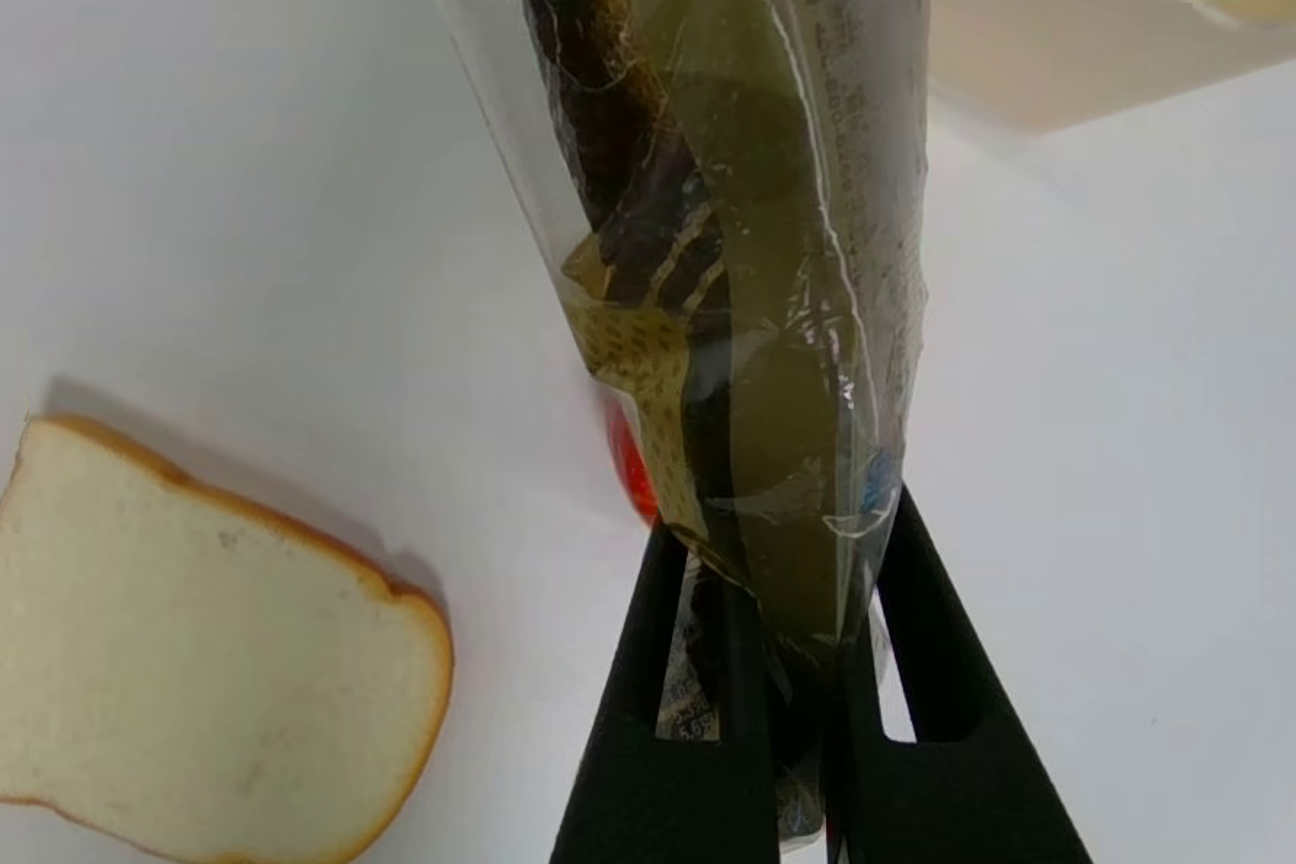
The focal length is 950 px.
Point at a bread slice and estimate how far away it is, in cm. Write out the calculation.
Location: (186, 685)
Endpoints: (123, 838), (261, 508)
Span in the image = sqrt((261 - 123)^2 + (838 - 508)^2) = 358 px
Actual span ≈ 10.6 cm
Depth = focal length * actual span / span in the image = 950 * 10.6 / 358 = 28.1 cm
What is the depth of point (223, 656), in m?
0.271
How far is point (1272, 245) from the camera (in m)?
0.340
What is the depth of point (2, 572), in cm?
25.7
